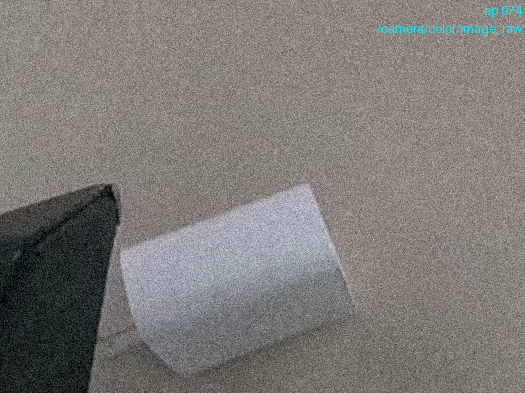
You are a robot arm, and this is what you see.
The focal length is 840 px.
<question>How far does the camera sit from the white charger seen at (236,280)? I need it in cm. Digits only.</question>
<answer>18.5</answer>
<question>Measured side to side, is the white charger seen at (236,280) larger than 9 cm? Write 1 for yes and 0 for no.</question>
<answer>0</answer>
